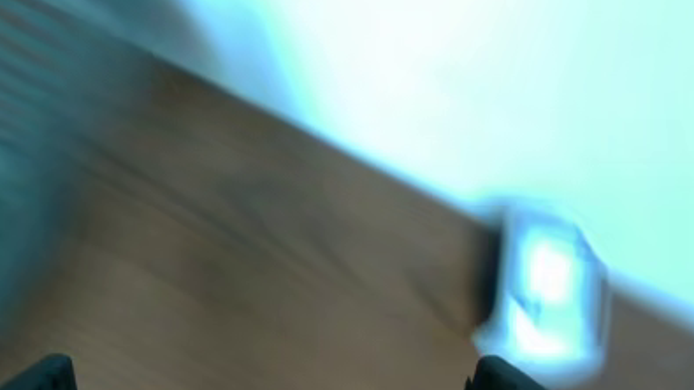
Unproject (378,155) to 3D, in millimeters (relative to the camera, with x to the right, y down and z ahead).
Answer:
(31, -41, 605)

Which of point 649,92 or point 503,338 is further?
point 503,338

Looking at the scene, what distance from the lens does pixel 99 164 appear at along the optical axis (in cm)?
48.7

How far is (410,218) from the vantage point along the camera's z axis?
1.969 feet

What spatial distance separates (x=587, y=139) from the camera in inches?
20.42

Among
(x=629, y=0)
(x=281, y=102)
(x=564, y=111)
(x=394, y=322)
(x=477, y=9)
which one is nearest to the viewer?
(x=629, y=0)

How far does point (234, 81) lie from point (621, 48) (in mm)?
337

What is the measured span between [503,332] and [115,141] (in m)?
0.389

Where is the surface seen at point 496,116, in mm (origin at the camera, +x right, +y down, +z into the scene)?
(129, -69, 523)

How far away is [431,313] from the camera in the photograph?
56.1 centimetres

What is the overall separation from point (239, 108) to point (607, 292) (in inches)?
17.52

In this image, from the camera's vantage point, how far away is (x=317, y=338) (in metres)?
0.502

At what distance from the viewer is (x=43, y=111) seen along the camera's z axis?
424 mm

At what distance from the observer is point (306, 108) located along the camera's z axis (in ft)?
1.887

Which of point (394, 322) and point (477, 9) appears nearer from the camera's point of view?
point (477, 9)

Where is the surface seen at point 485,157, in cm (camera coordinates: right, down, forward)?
(13.0, -3.6, 56.7)

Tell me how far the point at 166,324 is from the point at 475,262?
319mm

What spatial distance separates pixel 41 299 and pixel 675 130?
51.9cm

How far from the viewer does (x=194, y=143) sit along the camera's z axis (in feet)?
1.756

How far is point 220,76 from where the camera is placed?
56.8 cm

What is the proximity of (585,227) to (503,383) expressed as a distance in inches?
22.39

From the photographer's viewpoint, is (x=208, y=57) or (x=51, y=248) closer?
(x=51, y=248)

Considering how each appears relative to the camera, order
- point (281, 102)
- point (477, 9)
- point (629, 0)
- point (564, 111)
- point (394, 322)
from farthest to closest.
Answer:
point (281, 102)
point (394, 322)
point (564, 111)
point (477, 9)
point (629, 0)
